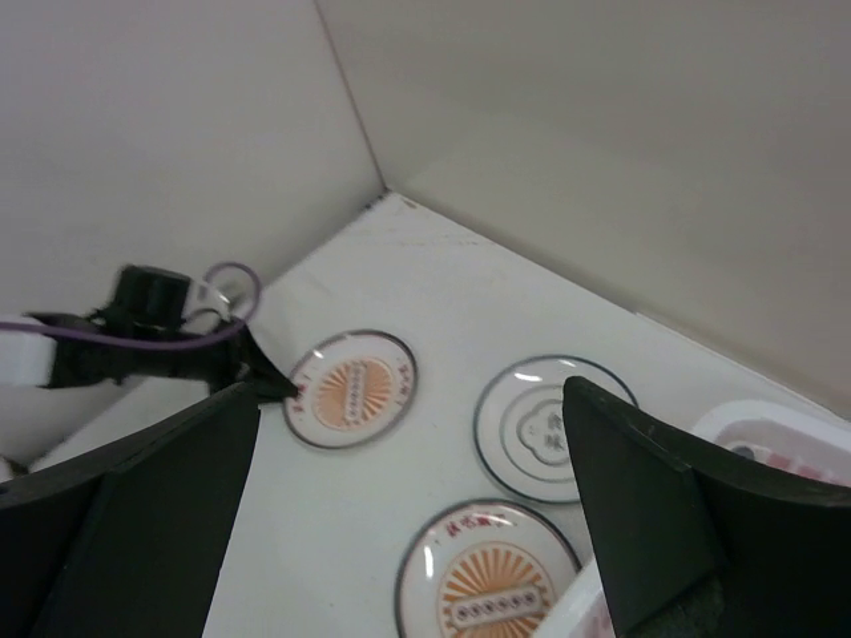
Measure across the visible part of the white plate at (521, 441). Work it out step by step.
Actual size ≈ 17.4 cm
Edge pixels: (505, 485), (584, 359)
Apparent size = √((584 − 505)² + (485 − 359)²) = 149 px
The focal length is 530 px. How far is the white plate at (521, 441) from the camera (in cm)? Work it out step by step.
Depth = focal length × actual size ÷ apparent size = 530 × 17.4 ÷ 149 = 61.9 cm
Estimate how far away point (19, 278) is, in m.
0.658
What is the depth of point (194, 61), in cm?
67.6
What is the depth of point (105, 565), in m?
0.079
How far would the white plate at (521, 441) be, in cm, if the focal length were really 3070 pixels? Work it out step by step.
Depth = focal length × actual size ÷ apparent size = 3070 × 17.4 ÷ 149 = 358.5 cm
